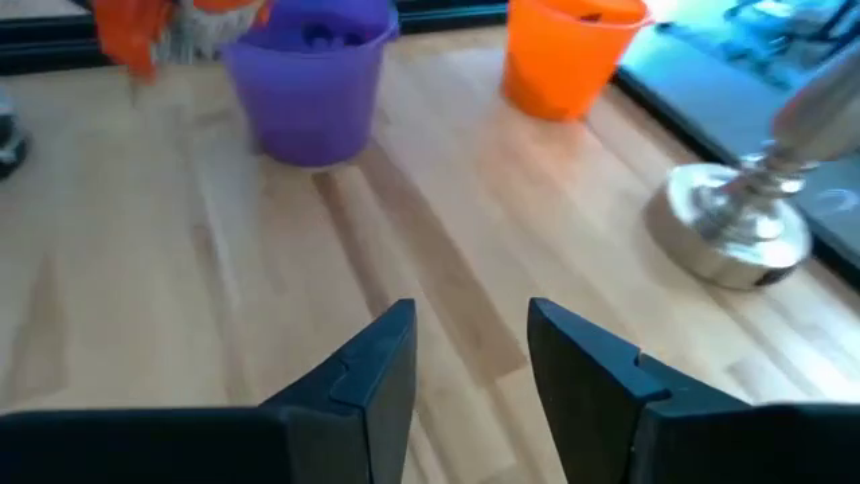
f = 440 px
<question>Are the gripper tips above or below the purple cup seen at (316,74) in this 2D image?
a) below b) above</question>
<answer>a) below</answer>
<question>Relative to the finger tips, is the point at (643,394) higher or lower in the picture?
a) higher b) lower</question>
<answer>b) lower</answer>
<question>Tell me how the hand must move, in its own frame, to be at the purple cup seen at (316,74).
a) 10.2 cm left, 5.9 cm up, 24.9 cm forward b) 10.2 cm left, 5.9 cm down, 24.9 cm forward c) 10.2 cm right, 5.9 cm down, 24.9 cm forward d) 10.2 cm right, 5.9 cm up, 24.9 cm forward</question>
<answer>a) 10.2 cm left, 5.9 cm up, 24.9 cm forward</answer>
